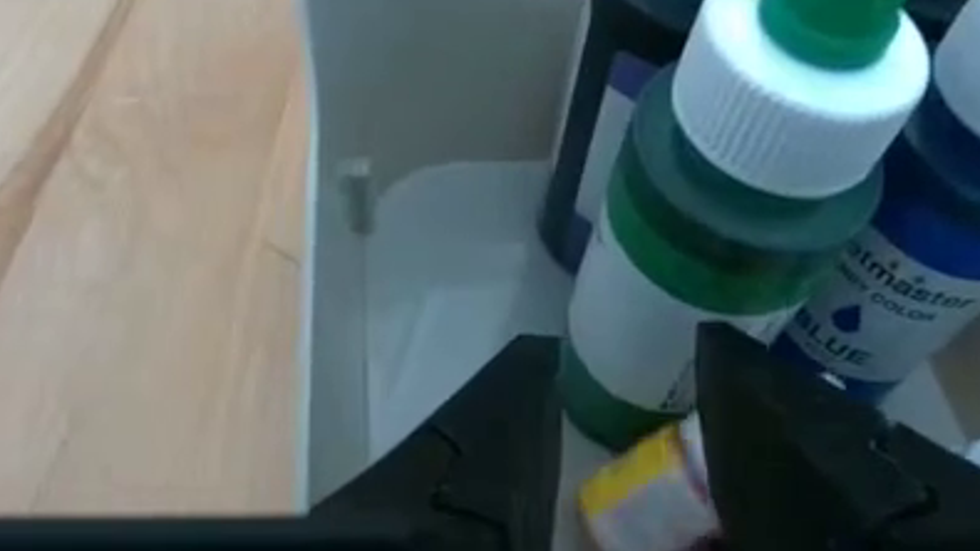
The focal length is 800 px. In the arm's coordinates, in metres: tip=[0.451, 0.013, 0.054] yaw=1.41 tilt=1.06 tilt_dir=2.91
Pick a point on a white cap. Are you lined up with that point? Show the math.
White cap: at (792, 122)
Spot straight below the gripper: (581, 478)
Offset right in the picture ≈ 0.011 m
Offset up in the picture ≈ 0.008 m
Picture right, in the arm's axes = (cos(yaw), sin(yaw)) = (cos(1.41), sin(1.41)) = (0.160, 0.987)
Picture up, in the arm's axes = (-sin(yaw), cos(yaw)) = (-0.987, 0.160)
Move = offset right * picture right + offset up * picture up = 0.011 * (0.160, 0.987) + 0.008 * (-0.987, 0.160) = (-0.006, 0.012) m
Goal = tip + move = (0.451, 0.013) + (-0.006, 0.012) = (0.445, 0.025) m
Length of the move = sqrt((-0.006)^2 + 0.012^2) = 0.013 m
Lined up (within 0.02 m)? 0.013 < 0.02, so yes
